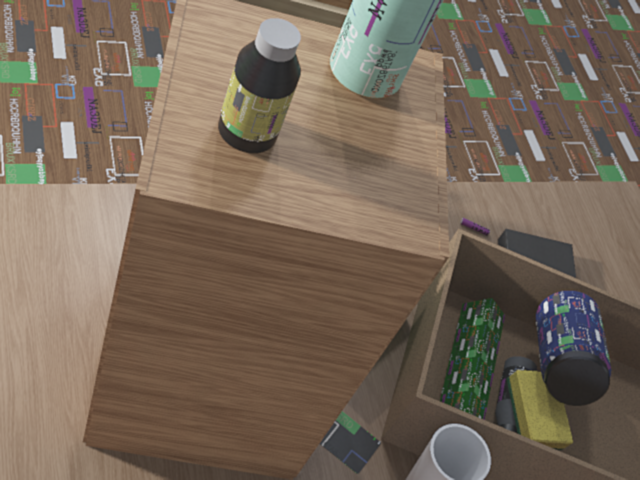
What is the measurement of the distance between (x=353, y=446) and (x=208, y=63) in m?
0.547

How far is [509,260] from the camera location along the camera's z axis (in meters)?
1.237

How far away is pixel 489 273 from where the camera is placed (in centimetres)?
126.7

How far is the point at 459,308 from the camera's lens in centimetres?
130.4

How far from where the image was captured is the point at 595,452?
1232 mm

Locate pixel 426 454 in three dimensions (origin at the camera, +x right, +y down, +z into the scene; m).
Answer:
(0.118, 0.237, 1.054)

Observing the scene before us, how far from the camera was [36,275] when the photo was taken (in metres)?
1.154

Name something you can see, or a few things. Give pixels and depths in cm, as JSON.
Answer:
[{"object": "box", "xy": [473, 357], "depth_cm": 120.0}, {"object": "card", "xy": [350, 443], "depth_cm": 114.3}]

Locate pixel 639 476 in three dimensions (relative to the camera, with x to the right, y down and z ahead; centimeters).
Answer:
(41.3, 30.6, 123.0)

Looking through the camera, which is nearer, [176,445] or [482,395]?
[176,445]

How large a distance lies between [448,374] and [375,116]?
1.634 ft

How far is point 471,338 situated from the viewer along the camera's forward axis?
122.5 centimetres

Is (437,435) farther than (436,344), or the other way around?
(436,344)

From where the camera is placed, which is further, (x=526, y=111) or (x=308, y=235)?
(x=526, y=111)

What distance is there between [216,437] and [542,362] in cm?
40.7

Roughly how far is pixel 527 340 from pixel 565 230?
0.752 feet

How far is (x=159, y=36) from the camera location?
254.0 centimetres

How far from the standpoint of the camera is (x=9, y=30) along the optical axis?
240.3 centimetres
